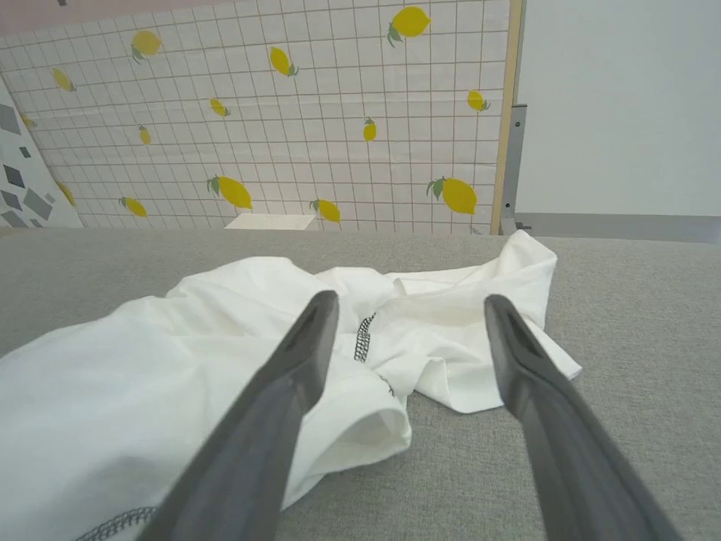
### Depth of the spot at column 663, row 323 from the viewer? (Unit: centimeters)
24.5

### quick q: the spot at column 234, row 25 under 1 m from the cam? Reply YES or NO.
YES

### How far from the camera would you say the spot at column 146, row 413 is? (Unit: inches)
6.1

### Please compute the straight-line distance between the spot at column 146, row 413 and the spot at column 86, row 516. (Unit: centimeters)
3.9

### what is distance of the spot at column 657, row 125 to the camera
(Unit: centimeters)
83.1

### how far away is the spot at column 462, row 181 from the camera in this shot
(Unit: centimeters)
85.7

